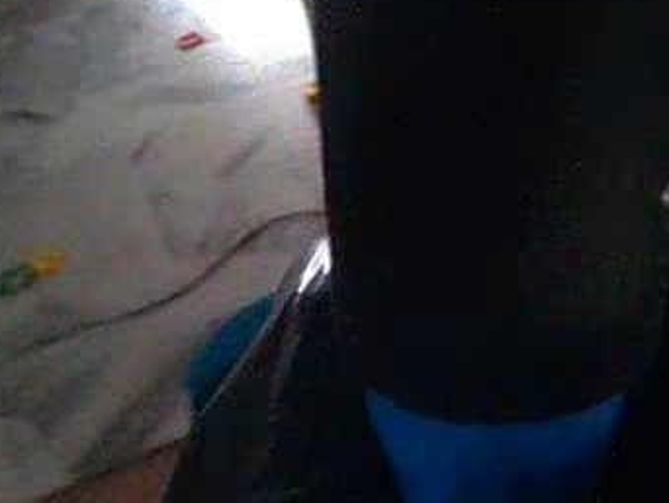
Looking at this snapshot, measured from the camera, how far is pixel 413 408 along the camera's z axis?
60mm

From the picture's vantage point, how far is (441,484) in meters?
0.062

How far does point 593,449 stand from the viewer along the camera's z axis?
0.196 ft

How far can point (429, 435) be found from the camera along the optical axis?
0.060m

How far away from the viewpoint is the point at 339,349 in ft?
0.212

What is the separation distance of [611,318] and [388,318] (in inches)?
0.62

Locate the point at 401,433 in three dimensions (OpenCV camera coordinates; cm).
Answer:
(0.5, 1.4, 6.2)

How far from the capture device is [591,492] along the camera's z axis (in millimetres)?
63

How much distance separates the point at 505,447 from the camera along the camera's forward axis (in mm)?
59

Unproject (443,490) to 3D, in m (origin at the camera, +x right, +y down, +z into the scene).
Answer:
(0.008, 0.018, 0.062)

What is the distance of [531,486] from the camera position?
0.198 ft

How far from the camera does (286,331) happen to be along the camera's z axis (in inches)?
2.78

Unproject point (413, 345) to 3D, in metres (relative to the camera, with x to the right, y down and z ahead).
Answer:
(0.006, 0.007, 0.058)
